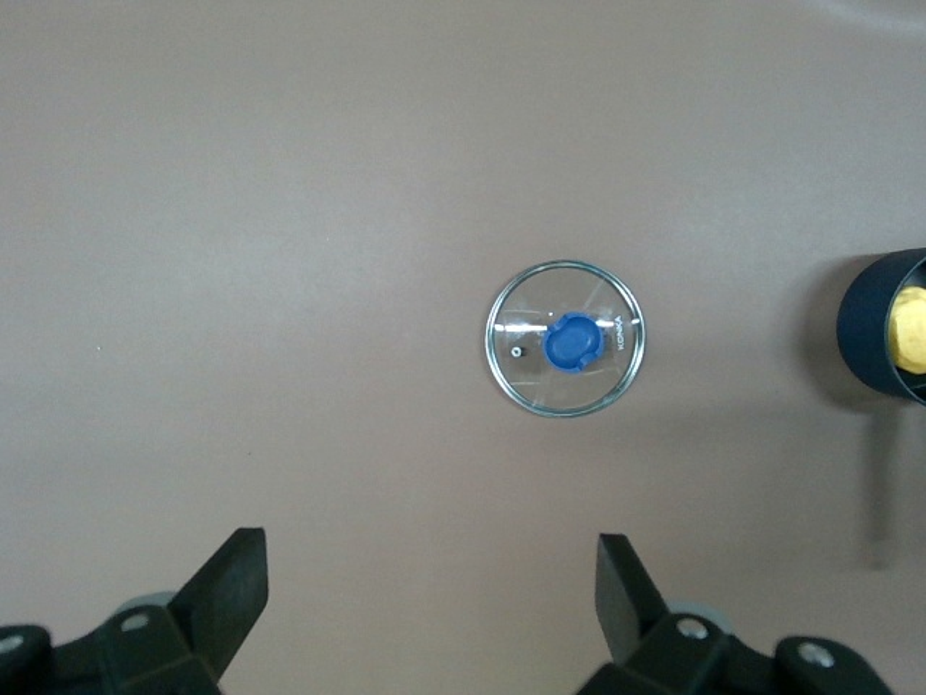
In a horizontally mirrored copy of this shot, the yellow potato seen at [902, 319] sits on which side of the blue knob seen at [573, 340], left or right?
left
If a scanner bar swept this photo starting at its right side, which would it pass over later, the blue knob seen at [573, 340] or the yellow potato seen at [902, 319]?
the blue knob
